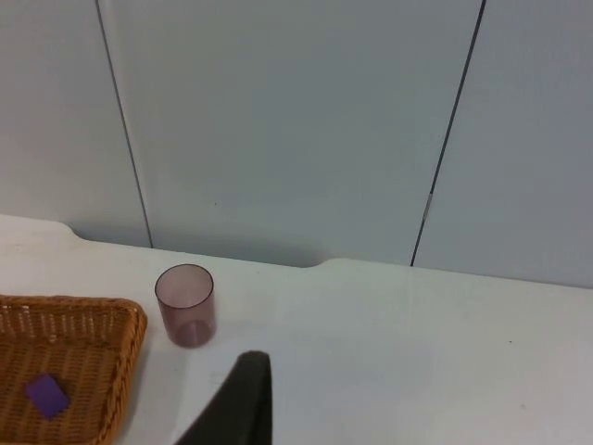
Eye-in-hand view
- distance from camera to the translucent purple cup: 63.9 centimeters
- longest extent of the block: 4.7 centimeters
